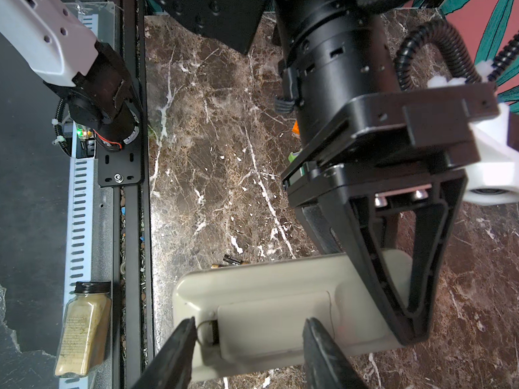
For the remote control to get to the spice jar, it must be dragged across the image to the left.
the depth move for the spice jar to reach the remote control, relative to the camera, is closer
